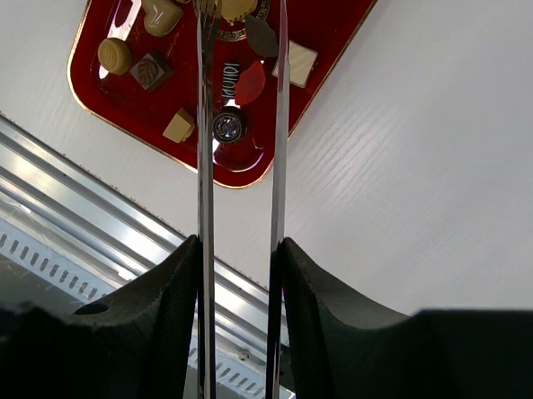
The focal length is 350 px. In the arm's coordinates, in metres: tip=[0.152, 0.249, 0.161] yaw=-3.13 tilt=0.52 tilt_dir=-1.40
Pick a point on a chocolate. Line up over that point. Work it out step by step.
Chocolate: at (116, 55)
Going straight down, the gripper lands at: (259, 161)
Error right in the picture ≈ -0.104 m
Error up in the picture ≈ 0.078 m
Picture right, in the arm's axes = (cos(yaw), sin(yaw)) = (cos(-3.13), sin(-3.13)) = (-1.000, -0.012)
Picture up, in the arm's axes = (-sin(yaw), cos(yaw)) = (0.012, -1.000)
Move = error right × picture right + error up × picture up = -0.104 × (-1.000, -0.012) + 0.078 × (0.012, -1.000) = (0.105, -0.077) m
New position = tip + move = (0.152, 0.249) + (0.105, -0.077) = (0.257, 0.172) m
Length of the move = √(0.105² + (-0.077)²) = 0.130 m
Already lined up (within 0.02 m)? 0.130 ≥ 0.02, so no
